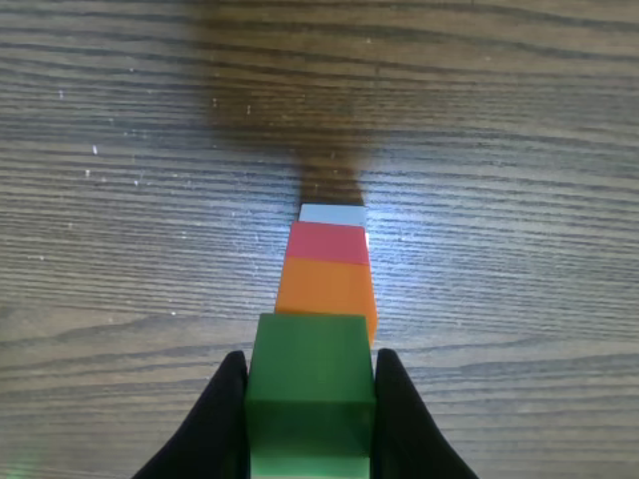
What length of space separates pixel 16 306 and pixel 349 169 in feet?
0.57

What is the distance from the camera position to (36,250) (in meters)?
0.19

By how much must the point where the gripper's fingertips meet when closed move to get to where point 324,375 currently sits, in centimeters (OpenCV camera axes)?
(0.4, -0.4, -1.0)

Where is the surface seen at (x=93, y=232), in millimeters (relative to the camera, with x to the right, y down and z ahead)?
(-99, -3, 187)

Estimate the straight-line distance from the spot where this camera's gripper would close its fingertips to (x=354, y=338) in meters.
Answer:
0.01

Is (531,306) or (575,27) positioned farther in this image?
(531,306)

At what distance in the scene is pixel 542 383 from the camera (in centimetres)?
21.3

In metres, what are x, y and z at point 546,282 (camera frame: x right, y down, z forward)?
(0.097, 0.019, 0.190)

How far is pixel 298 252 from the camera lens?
5.32 inches

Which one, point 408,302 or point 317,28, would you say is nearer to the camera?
point 317,28

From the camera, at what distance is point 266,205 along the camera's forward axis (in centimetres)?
17.9

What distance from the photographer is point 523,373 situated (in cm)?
21.1

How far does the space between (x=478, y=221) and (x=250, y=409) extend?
0.13 metres

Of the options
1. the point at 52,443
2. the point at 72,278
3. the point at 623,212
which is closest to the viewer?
the point at 623,212

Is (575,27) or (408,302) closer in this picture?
(575,27)

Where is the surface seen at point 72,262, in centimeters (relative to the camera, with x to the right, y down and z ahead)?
(-11.3, 1.1, 19.4)

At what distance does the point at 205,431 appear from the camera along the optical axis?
2.64 inches

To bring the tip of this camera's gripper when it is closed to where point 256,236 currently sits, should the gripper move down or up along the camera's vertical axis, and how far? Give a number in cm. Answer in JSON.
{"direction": "up", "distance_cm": 3.3}

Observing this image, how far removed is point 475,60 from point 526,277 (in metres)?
0.09

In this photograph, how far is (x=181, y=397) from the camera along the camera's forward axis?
226 millimetres

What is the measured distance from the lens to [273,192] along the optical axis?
17.7cm

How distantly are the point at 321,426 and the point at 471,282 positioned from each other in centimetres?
12.7

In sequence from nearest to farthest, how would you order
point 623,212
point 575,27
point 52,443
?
1. point 575,27
2. point 623,212
3. point 52,443

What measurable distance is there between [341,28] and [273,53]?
2.5 cm

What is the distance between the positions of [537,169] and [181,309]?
0.534 ft

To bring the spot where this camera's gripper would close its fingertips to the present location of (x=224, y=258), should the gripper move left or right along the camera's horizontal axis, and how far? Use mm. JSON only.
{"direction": "left", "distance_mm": 38}

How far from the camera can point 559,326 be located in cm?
19.9
